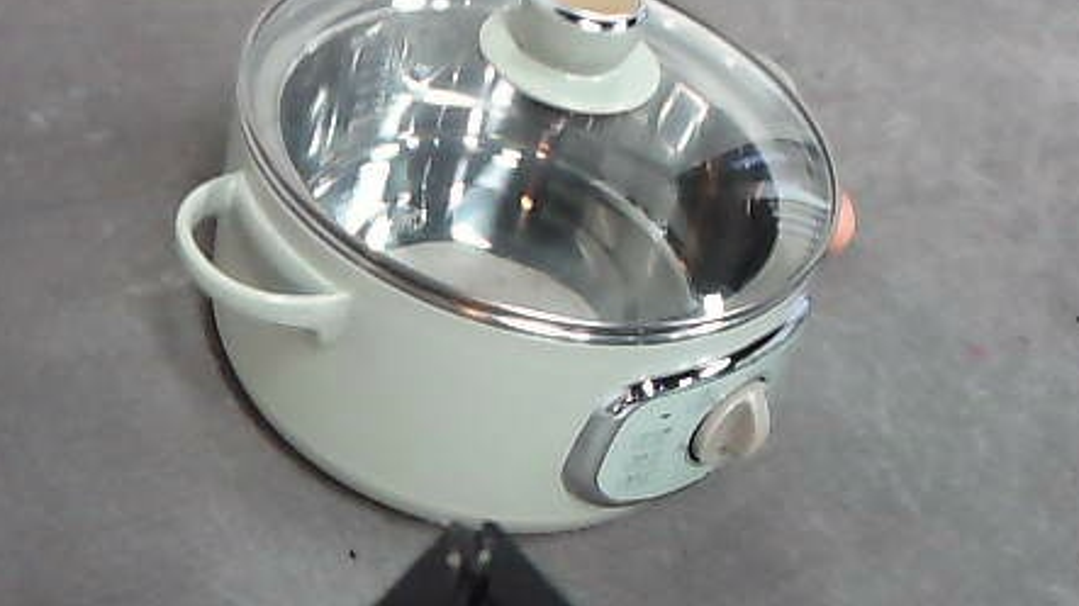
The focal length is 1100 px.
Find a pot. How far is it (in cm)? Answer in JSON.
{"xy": [502, 239], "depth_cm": 55.4}
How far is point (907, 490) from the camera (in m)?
0.533
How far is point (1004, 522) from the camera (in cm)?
53.1
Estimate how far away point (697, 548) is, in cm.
48.4
